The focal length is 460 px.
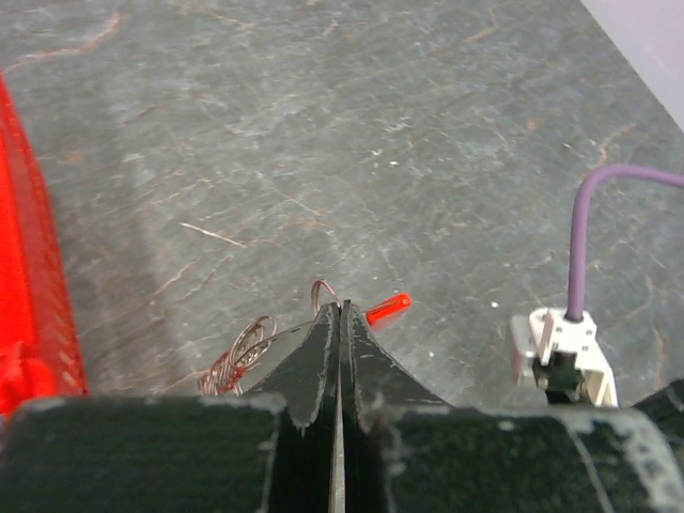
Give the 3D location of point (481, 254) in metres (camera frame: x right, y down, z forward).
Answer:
(0.160, -0.002, 0.528)

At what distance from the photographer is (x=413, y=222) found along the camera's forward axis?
1.730 ft

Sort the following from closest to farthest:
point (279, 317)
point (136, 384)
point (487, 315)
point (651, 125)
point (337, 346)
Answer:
point (337, 346) < point (136, 384) < point (279, 317) < point (487, 315) < point (651, 125)

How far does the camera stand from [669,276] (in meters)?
0.575

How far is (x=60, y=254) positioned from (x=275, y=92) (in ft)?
0.995

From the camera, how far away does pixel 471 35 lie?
70.0 centimetres

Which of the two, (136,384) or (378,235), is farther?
(378,235)

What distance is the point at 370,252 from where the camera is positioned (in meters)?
0.499

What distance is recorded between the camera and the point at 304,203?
50.9 cm

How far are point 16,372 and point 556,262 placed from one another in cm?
53.5

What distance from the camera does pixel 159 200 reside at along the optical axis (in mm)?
475

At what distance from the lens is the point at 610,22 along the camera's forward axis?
80.5 cm

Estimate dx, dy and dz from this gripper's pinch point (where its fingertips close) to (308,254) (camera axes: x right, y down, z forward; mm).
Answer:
(-35, -21, 334)

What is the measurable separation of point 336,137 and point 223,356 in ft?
0.953

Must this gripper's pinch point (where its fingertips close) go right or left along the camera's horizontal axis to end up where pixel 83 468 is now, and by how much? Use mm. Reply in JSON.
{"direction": "left", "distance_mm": 17}

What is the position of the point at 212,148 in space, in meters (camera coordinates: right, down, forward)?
(-0.145, -0.121, 0.516)

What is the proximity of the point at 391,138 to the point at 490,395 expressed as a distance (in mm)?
322

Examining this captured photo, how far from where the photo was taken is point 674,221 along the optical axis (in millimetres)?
619

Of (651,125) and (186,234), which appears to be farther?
(651,125)

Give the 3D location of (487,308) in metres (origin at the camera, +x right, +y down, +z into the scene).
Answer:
(0.159, 0.056, 0.500)

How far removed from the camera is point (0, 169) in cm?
20.9

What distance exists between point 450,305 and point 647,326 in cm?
24.9

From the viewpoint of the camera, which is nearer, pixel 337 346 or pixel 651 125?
pixel 337 346

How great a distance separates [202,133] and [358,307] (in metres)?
0.264

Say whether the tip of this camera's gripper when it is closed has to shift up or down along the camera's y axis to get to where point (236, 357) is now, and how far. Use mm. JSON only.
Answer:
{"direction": "down", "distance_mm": 73}

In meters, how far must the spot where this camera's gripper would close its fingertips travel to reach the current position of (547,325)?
0.150

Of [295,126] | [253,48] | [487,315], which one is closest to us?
[487,315]
